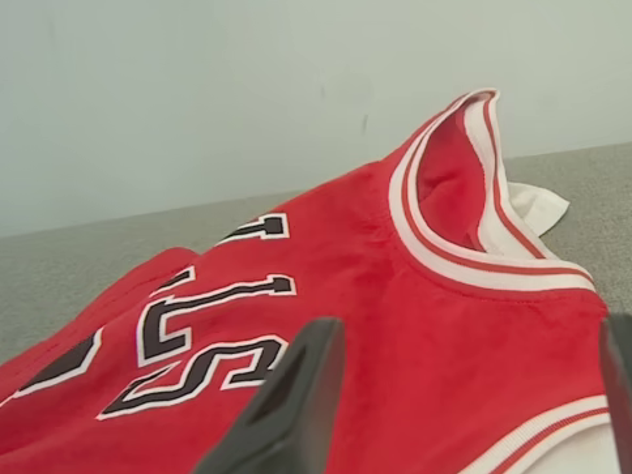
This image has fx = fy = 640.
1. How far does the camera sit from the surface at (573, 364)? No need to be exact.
That's 9 inches.
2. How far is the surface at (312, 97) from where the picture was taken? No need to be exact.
It's about 25 inches away.
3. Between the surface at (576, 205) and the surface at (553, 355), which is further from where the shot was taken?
The surface at (576, 205), by depth.
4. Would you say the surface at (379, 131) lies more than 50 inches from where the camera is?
No
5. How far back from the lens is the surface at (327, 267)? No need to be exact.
Looks like 12 inches.
